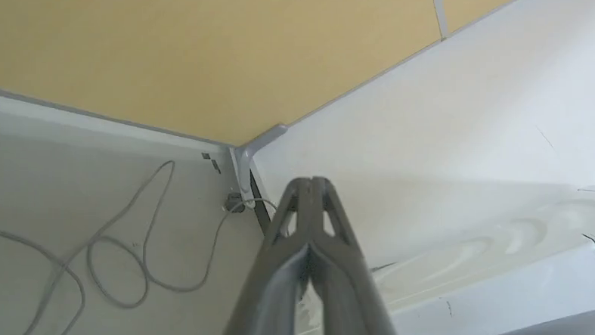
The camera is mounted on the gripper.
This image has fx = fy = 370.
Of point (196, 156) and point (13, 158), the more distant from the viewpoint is point (196, 156).
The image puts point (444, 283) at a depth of 23.3 inches.
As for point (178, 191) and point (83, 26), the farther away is point (178, 191).
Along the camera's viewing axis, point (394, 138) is 43.4 inches out.
